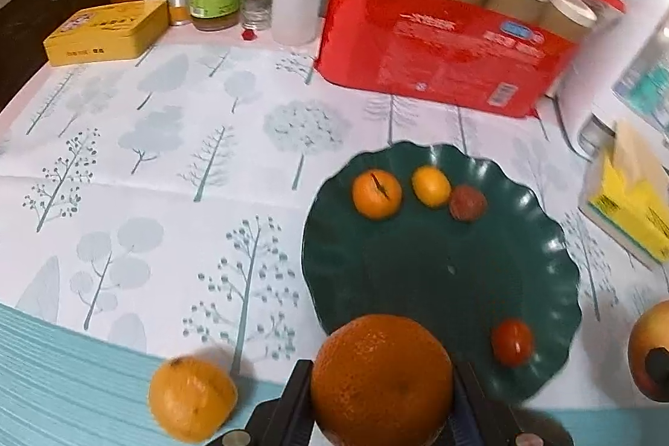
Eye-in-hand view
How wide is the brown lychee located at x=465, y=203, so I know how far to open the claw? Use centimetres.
3.3 cm
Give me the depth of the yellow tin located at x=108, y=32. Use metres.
0.302 m
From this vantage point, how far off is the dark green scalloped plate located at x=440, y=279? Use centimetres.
29.5 cm
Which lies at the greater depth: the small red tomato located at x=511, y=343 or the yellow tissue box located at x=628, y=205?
the yellow tissue box
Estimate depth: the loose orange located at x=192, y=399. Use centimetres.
17.9 cm
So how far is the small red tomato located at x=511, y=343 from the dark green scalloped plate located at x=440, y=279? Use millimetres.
77 mm
